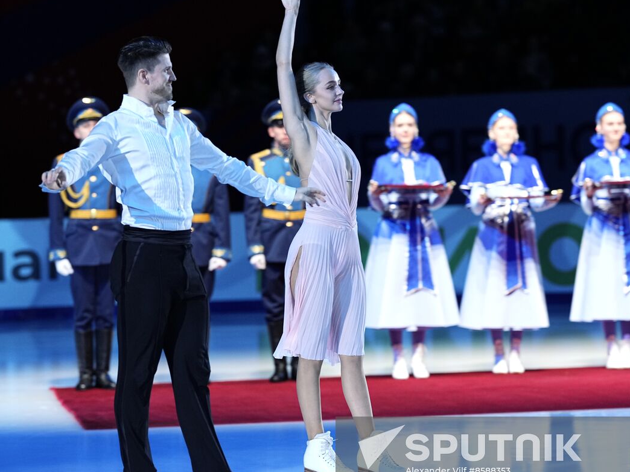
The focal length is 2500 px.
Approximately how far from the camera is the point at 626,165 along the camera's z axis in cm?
1801

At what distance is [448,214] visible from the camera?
88.3 feet

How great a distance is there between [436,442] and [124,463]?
3.24 meters

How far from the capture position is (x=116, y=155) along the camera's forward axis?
368 inches

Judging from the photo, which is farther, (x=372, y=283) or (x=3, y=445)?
(x=372, y=283)

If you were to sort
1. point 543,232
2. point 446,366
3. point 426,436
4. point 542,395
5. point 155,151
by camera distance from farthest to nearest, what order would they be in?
1. point 543,232
2. point 446,366
3. point 542,395
4. point 426,436
5. point 155,151

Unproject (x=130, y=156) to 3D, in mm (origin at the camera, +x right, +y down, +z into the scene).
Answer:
(-688, -297, 9312)

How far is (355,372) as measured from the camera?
1063cm

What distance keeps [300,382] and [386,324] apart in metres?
6.92

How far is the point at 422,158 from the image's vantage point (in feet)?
57.5

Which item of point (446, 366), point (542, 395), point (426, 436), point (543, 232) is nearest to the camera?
point (426, 436)

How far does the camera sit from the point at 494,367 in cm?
1781

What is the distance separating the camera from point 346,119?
96.3ft

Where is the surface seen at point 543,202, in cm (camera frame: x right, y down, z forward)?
(161, -24, 1760)

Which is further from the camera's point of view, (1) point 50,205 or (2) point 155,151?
(1) point 50,205

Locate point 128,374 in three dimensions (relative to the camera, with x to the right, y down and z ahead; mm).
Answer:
(-691, 513, 9283)

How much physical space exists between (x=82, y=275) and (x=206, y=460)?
7.53m

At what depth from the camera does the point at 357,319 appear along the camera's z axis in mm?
10647

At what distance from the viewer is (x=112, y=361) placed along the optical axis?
66.1ft

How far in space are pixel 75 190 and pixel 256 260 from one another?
138 centimetres

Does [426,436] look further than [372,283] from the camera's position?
No

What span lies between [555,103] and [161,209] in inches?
770

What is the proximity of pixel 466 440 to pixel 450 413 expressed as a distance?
77.2 inches
